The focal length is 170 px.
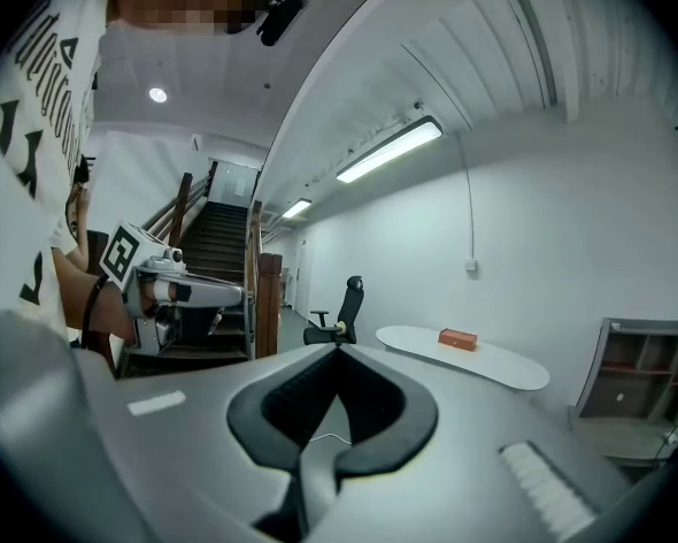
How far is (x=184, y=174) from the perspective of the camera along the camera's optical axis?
7.459 feet

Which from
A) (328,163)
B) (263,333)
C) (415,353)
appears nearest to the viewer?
(415,353)

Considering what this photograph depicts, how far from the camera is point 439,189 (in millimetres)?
1428

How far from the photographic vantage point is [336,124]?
135.0 cm

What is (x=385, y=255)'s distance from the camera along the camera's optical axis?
2.025 meters

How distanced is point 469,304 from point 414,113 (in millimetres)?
1667

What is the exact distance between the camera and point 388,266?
1972 mm

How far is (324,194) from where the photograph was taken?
10.545 ft

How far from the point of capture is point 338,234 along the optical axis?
9.740 ft

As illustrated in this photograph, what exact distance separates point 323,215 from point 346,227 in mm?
967

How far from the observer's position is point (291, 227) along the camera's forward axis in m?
5.186

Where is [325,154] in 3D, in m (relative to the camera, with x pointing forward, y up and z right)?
(1.870, 1.432, -0.162)

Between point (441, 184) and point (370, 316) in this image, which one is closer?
point (441, 184)

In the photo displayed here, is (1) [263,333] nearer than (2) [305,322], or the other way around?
(1) [263,333]

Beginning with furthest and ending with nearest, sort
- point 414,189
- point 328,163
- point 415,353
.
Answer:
point 328,163 → point 414,189 → point 415,353

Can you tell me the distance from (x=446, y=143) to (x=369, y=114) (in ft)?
2.700

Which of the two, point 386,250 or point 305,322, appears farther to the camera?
point 305,322

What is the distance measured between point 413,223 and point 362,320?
1391 mm

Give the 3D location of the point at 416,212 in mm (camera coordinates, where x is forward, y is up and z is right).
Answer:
(1657, 610, 810)

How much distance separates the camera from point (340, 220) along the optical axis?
293.5 cm

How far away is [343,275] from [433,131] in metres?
2.220

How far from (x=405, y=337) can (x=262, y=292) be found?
1.134 m

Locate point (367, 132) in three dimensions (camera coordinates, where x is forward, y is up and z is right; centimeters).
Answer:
(143.1, 138.2, 28.6)
